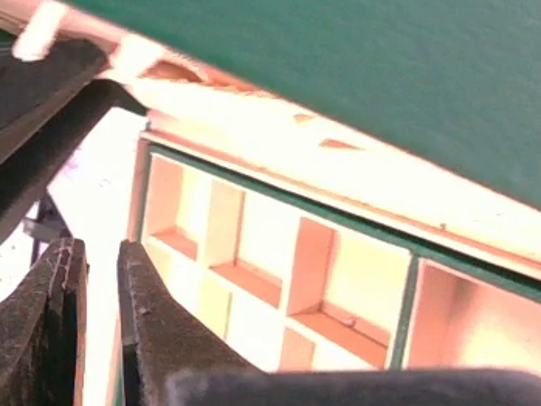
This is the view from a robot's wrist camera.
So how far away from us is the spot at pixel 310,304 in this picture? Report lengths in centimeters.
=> 25.1
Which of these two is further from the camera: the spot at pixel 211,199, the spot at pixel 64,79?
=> spot at pixel 211,199
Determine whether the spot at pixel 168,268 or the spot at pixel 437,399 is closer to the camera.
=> spot at pixel 437,399
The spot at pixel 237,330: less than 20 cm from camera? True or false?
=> False.
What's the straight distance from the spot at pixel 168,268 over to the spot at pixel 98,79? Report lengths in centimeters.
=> 9.8
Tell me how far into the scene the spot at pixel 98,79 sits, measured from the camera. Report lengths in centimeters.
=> 26.3
